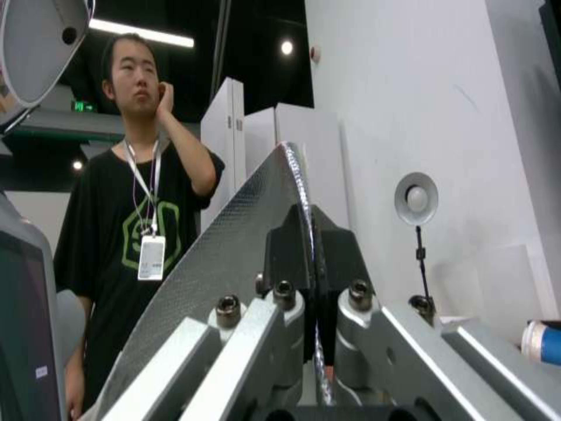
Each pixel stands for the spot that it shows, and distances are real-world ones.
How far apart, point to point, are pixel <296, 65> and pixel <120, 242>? 364.1 centimeters
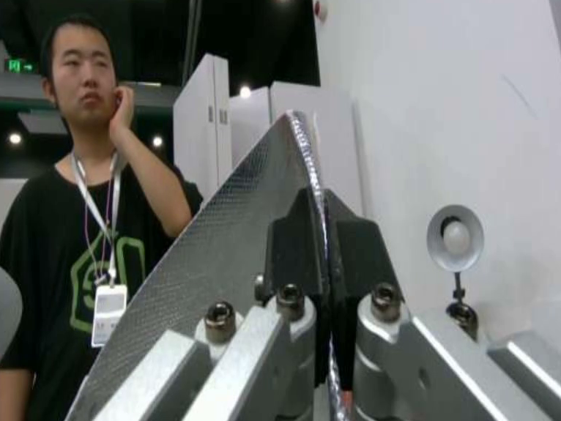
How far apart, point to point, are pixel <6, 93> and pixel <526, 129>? 443.1 centimeters
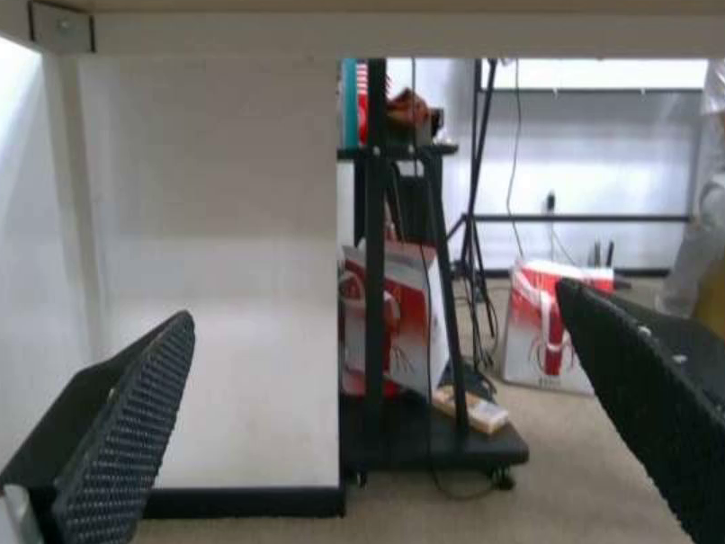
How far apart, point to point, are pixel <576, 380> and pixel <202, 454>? 115.3 centimeters
